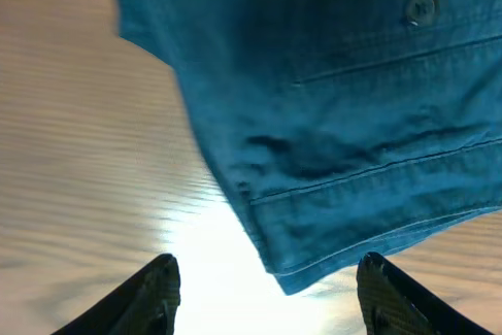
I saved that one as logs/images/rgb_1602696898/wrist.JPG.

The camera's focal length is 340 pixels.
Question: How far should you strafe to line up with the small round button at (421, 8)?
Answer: 8.3 cm to the right.

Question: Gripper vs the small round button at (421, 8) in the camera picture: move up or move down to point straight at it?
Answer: Shift up.

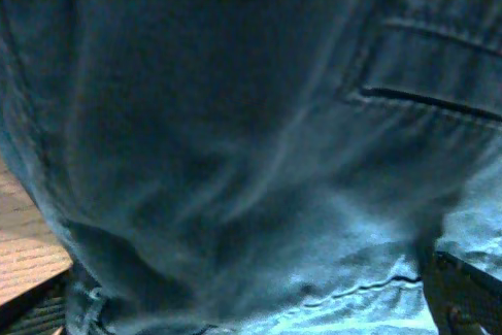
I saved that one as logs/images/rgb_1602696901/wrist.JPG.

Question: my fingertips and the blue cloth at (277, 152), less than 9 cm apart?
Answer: Yes.

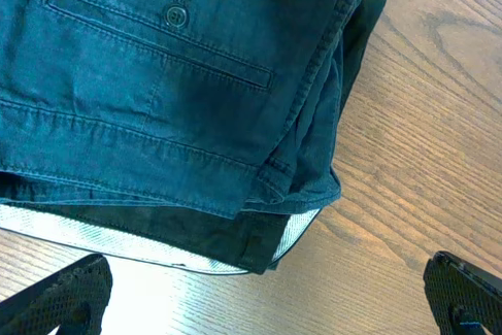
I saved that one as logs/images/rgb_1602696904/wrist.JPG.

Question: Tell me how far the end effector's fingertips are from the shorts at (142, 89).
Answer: About 15.6 cm.

